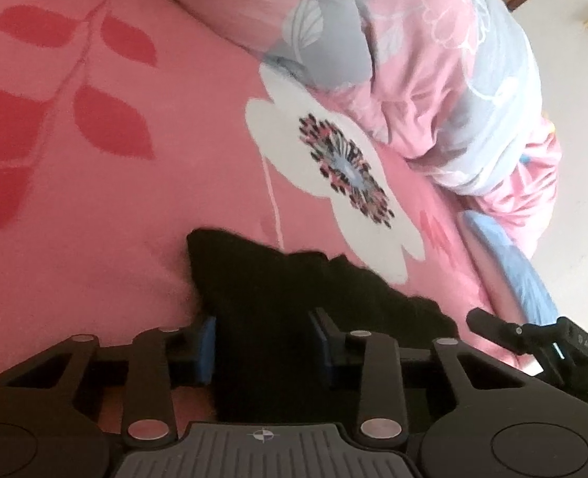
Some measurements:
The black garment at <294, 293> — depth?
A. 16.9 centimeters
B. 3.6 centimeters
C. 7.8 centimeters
A. 16.9 centimeters
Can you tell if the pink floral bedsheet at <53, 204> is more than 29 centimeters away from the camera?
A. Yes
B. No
B. No
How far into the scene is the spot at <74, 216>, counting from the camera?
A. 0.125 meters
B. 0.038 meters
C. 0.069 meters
A. 0.125 meters
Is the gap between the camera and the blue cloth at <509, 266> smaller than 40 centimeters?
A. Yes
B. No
B. No
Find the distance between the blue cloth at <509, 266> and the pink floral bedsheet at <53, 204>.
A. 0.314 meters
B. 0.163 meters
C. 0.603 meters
C. 0.603 meters
